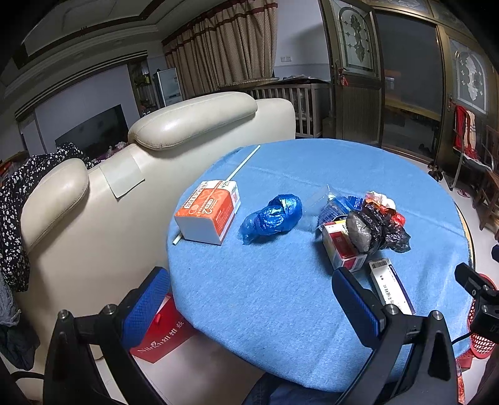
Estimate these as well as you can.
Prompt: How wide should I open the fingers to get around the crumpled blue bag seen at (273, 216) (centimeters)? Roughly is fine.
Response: ~5cm

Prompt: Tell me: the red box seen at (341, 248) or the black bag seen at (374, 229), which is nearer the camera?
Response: the black bag

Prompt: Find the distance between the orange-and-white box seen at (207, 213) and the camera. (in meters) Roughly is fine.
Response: ~0.35m

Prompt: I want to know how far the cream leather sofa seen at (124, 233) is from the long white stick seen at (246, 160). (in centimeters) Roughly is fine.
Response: ~49cm

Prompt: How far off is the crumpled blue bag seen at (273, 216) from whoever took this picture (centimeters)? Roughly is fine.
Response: ~34cm

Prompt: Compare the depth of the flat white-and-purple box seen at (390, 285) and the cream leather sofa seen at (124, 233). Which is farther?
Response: the cream leather sofa

